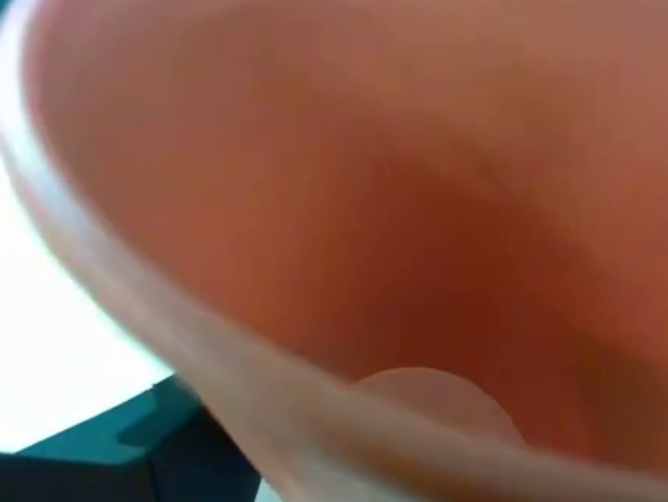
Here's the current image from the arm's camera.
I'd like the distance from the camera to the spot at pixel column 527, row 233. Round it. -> Around 0.11 m.
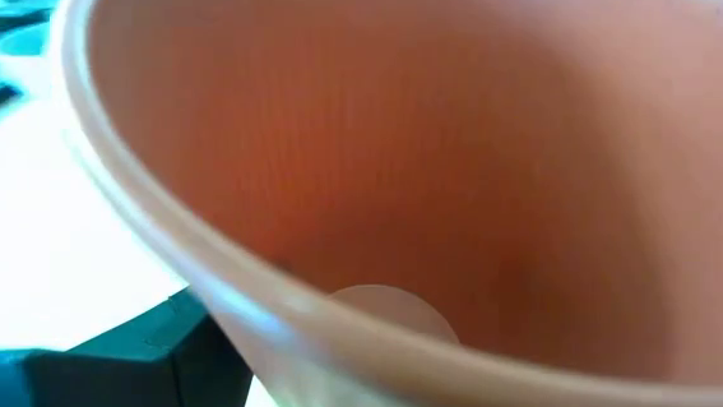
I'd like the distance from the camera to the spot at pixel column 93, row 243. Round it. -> Around 0.30 m.
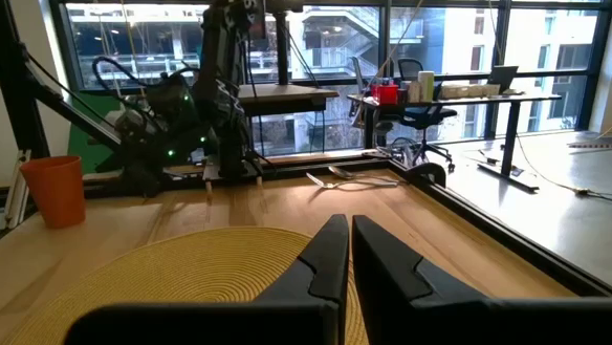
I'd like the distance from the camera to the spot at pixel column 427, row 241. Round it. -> Around 0.47 m.
